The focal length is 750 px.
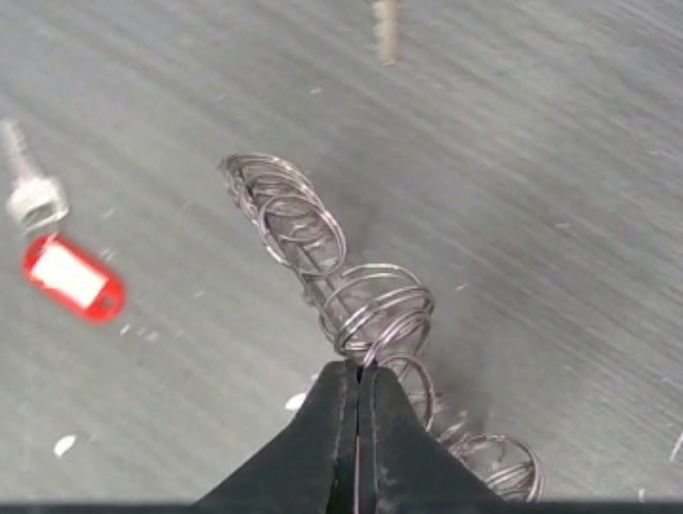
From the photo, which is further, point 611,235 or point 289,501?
point 611,235

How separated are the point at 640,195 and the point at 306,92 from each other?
0.14 m

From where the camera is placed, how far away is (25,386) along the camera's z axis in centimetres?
33.2

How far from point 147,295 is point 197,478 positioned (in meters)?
0.08

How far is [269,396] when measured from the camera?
31.4 centimetres

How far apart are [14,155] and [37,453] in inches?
5.20

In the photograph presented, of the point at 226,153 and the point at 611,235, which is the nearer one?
the point at 611,235

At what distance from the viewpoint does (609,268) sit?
0.30 m

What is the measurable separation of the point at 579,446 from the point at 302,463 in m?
0.23

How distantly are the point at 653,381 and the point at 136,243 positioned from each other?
22.3 centimetres

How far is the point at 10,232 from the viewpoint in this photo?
1.108 feet

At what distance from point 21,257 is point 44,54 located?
3.56 inches

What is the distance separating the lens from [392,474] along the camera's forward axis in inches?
3.45

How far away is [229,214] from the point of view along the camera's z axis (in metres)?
0.32

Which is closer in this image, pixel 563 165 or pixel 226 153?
pixel 563 165

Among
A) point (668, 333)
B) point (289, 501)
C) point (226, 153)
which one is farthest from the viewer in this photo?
point (226, 153)

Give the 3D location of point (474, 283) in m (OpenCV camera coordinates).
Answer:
(0.054, 0.011, 0.304)

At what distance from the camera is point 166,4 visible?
0.33m

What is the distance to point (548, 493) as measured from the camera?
0.29m

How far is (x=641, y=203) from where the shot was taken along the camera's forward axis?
0.972 feet

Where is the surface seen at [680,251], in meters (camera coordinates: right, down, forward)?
(0.135, -0.002, 0.293)

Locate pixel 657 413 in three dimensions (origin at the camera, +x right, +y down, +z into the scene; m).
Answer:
(0.126, 0.062, 0.290)

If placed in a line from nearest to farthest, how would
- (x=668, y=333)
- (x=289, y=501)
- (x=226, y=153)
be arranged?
1. (x=289, y=501)
2. (x=668, y=333)
3. (x=226, y=153)
